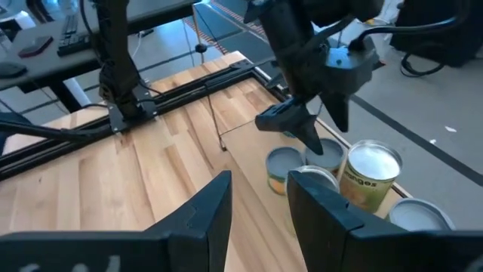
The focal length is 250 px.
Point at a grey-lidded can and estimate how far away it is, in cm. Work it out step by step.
Location: (284, 161)
Edge pixels: (269, 185), (292, 148)
Size in the image = √((292 - 269)² + (185 - 148)²) = 44 px
Real size ≈ 7.4 cm
Distance = focal length · real size / size in the image = 250 · 7.4 / 44 = 42.0 cm
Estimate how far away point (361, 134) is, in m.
1.652
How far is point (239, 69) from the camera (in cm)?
77.7
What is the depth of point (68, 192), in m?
0.548
